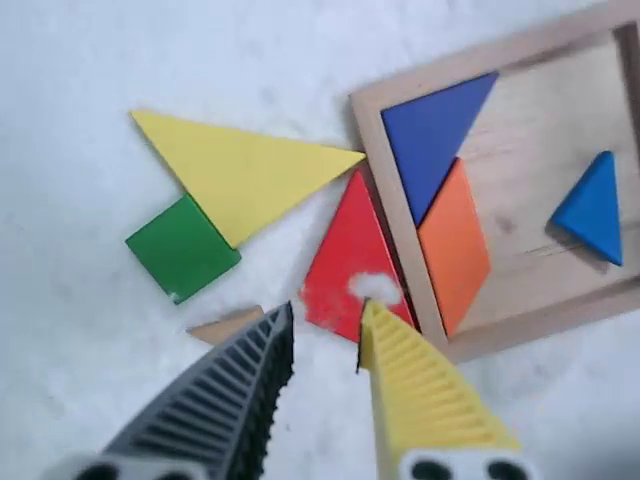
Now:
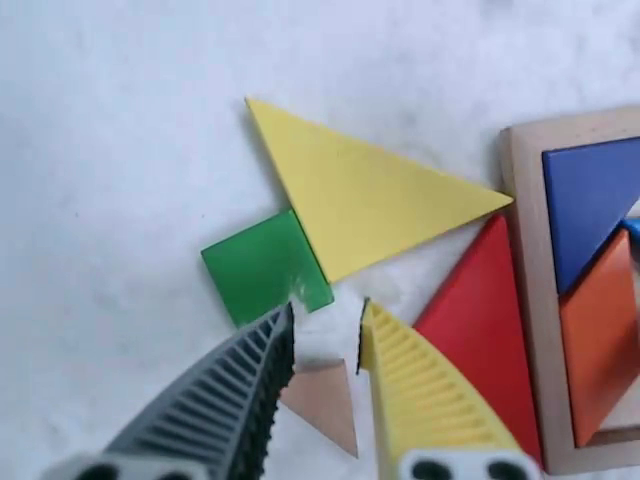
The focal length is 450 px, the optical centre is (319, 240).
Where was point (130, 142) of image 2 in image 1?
[44, 161]
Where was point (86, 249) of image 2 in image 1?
[32, 254]
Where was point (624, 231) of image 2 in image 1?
[459, 164]
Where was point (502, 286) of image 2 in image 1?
[367, 226]
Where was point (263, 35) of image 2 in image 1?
[132, 49]
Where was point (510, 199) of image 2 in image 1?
[363, 155]
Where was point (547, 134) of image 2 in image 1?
[382, 95]
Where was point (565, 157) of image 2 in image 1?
[399, 112]
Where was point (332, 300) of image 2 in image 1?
[236, 261]
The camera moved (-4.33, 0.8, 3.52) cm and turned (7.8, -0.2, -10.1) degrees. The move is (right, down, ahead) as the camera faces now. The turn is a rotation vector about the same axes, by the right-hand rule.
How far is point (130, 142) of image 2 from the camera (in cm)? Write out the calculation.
Same point in image 1: (44, 161)
Lens distortion: small
With the camera's turn undone = (44, 161) rotated by (-7.8, 0.2, 10.1) degrees = (64, 177)
Parallax in x = 64 − 130 = -66 px
Pixels from centre = 64 − 319 = -255 px
Depth = (focal length × move right − pixels from centre × move ahead) / parallax = (450 × (-4.33) − (-255) × 3.52) / (-66) = (-1948.5 − (-897.6)) / (-66) = -1050.9 / (-66) = 15.9 cm
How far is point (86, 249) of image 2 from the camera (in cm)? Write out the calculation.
Same point in image 1: (32, 254)
Lens distortion: small
With the camera's turn undone = (32, 254) rotated by (-7.8, 0.2, 10.1) degrees = (29, 265)
Parallax in x = 29 − 86 = -57 px
Pixels from centre = 29 − 319 = -290 px
Depth = (focal length × move right − pixels from centre × move ahead) / parallax = (450 × (-4.33) − (-290) × 3.52) / (-57) = (-1948.5 − (-1020.8)) / (-57) = -927.7 / (-57) = 16.3 cm
